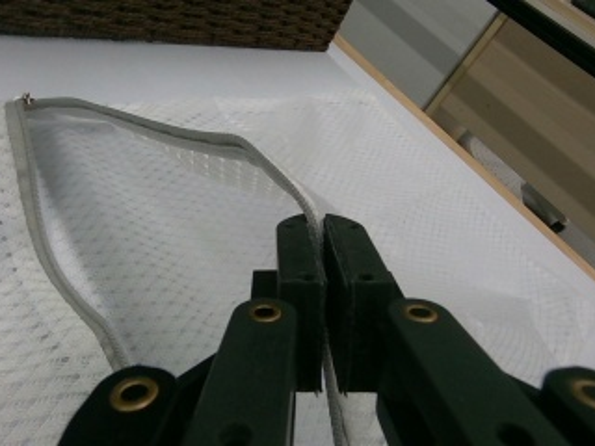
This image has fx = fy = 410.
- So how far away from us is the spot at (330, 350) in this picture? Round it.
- 0.09 m.
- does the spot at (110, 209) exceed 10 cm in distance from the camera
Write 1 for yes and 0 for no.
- 1
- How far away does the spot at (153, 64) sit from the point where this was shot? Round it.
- 0.28 m.
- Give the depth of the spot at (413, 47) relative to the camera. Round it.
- 1.39 m.
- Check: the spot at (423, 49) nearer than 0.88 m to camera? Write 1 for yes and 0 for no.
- 0
